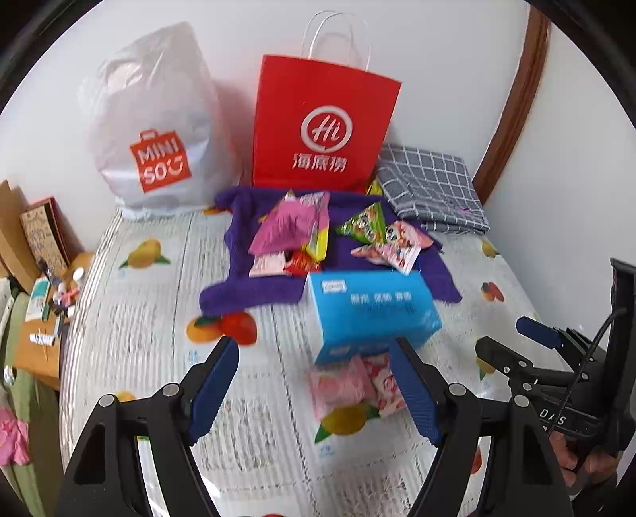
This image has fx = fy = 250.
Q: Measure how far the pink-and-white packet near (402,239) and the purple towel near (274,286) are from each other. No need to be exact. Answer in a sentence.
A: The estimated distance from the purple towel near (274,286) to the pink-and-white packet near (402,239) is 0.22 meters.
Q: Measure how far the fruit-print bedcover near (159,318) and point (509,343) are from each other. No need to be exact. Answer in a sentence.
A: The estimated distance from point (509,343) to the fruit-print bedcover near (159,318) is 0.55 meters.
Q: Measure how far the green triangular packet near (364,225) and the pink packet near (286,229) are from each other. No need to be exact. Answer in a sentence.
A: The estimated distance from the pink packet near (286,229) to the green triangular packet near (364,225) is 0.14 meters.
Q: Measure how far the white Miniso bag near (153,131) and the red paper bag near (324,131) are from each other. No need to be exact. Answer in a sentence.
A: The estimated distance from the red paper bag near (324,131) to the white Miniso bag near (153,131) is 0.27 meters.
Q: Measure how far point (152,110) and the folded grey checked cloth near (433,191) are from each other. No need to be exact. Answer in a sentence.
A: The estimated distance from the folded grey checked cloth near (433,191) to point (152,110) is 0.57 meters.
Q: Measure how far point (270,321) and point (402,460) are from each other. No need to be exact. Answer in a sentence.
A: The estimated distance from point (402,460) to point (270,321) is 0.23 meters.
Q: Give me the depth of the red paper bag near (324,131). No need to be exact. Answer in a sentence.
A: The depth of the red paper bag near (324,131) is 0.35 meters.
